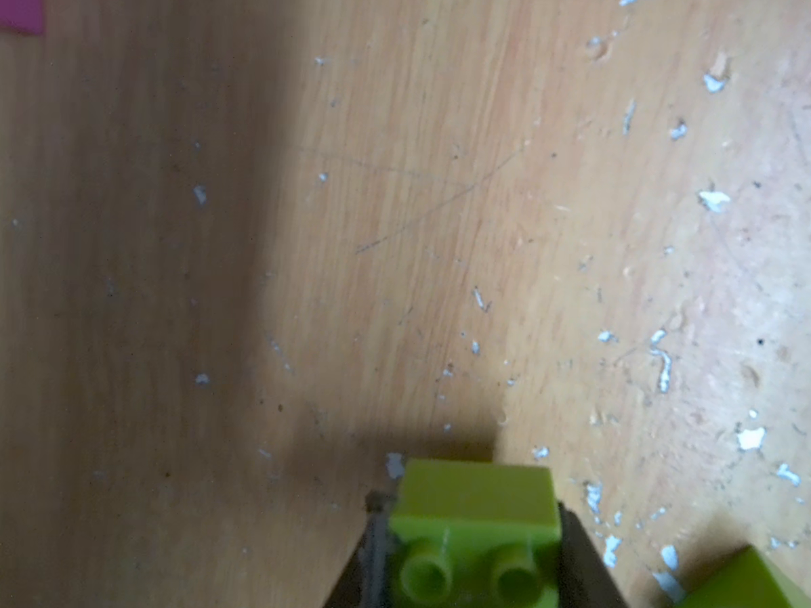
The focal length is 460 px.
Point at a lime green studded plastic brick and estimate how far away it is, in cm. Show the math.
Pixel: (474, 516)
Edges: (391, 568), (556, 568)
Apparent size = 556 − 391 = 165 px
True size ≈ 2.8 cm
Depth = focal length × true size ÷ apparent size = 460 × 2.8 ÷ 165 = 7.8 cm
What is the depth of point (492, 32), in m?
0.10
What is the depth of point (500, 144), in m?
0.10
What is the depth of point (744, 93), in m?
0.10
